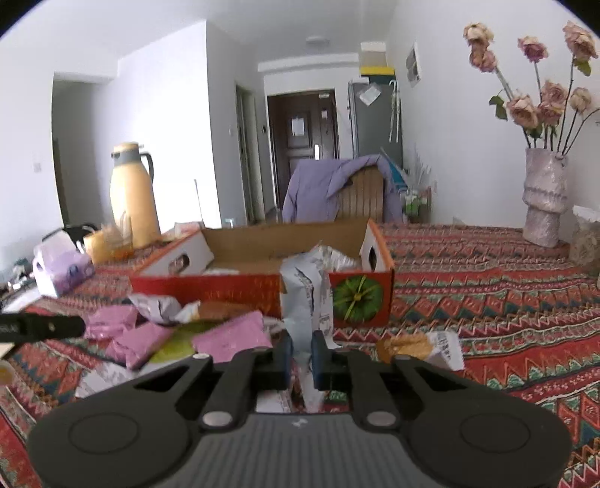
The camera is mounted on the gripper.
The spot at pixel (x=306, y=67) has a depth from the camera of 147.8 inches.
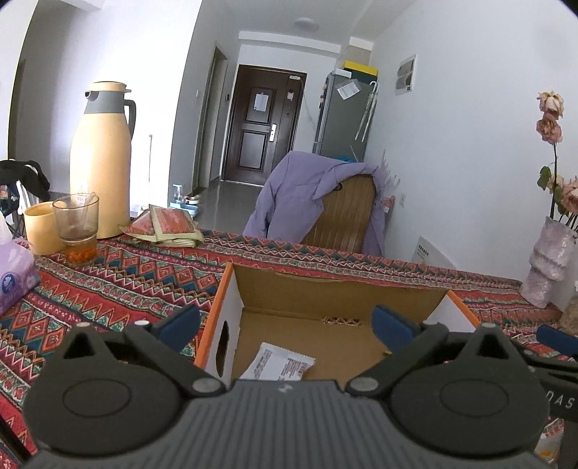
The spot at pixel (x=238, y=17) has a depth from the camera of 112.6 inches.
